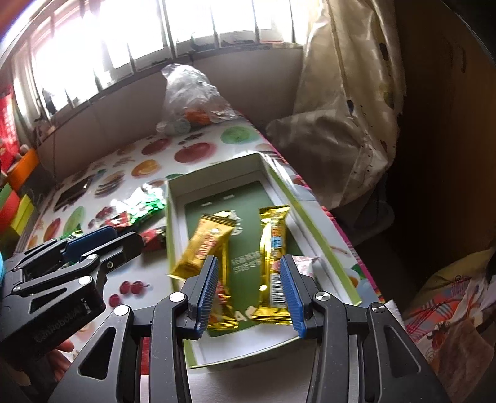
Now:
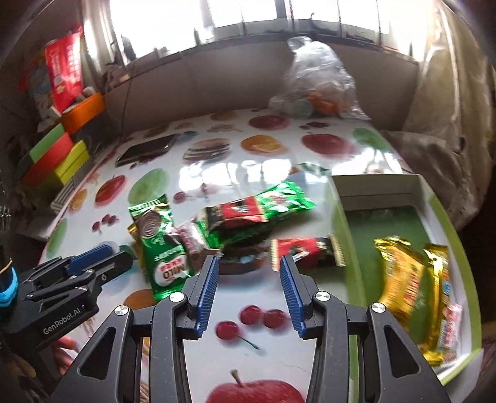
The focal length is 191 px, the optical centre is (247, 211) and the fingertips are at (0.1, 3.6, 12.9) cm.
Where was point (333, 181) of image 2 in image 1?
[168, 183]
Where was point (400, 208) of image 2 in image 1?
[247, 185]
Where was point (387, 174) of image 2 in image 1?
[227, 161]
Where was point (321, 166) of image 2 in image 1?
[182, 172]
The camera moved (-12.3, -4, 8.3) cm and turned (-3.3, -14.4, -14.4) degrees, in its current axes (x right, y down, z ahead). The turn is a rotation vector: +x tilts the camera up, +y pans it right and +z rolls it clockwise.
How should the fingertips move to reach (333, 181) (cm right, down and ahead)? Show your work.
Same point in image 1: (168, 183)
Lens distortion: too large to triangulate
Depth by eye ≈ 19.9 cm
Right of the camera ≈ 9.7 cm
Down from the camera ≈ -3.4 cm
Offset = (right, down, depth) − fingertips = (9.7, -3.4, 19.9) − (0.1, 3.6, 12.9) = (9.6, -7.0, 7.0) cm
Between the fingers? no
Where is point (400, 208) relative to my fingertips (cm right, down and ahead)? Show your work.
Same point in image 1: (247, 185)
Lens distortion: too large to triangulate
Depth by eye ≈ 18.8 cm
Right of the camera ≈ 19.8 cm
Down from the camera ≈ -0.4 cm
Offset = (right, down, depth) − fingertips = (19.8, -0.4, 18.8) − (0.1, 3.6, 12.9) = (19.7, -4.0, 5.9) cm
Between the fingers? no
